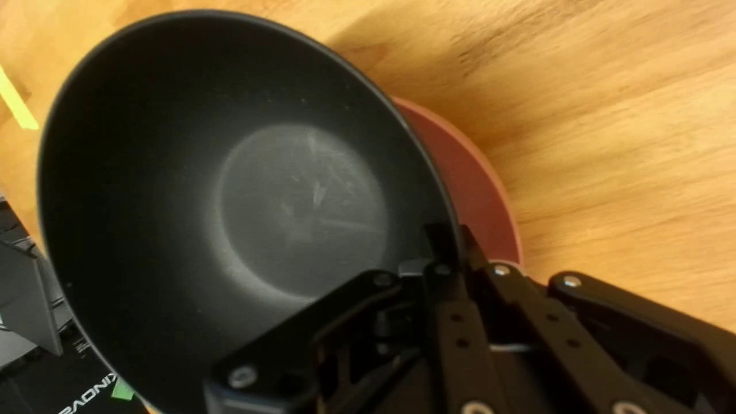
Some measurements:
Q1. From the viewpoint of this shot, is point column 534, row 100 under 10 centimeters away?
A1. No

